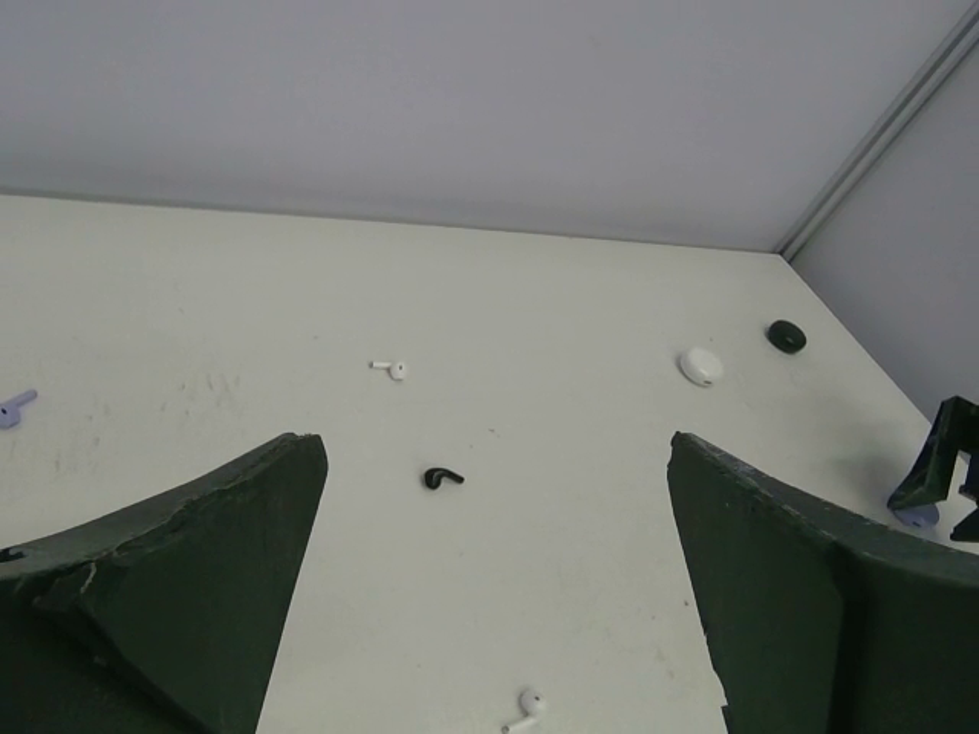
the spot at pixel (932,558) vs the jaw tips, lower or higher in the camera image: lower
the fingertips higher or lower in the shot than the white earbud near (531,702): higher
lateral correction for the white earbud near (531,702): right
